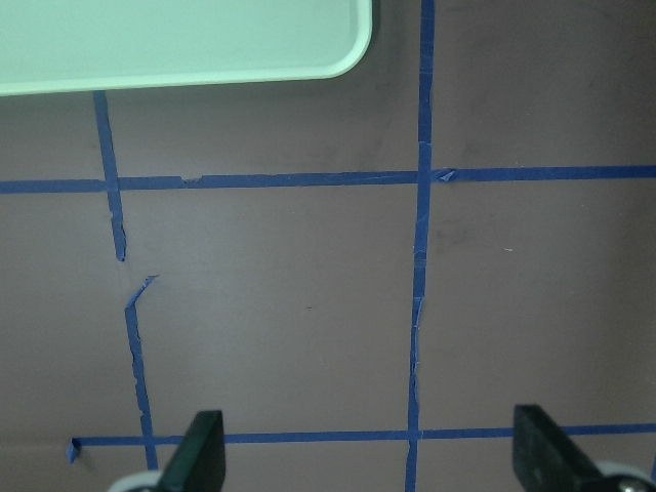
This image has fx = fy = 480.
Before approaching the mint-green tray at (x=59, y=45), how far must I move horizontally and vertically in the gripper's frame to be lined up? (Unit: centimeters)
Left by 20.9 centimeters, then up by 18.4 centimeters.

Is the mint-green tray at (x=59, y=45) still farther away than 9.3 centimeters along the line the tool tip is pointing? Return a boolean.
True

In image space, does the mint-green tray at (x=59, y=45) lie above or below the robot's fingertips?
Above.

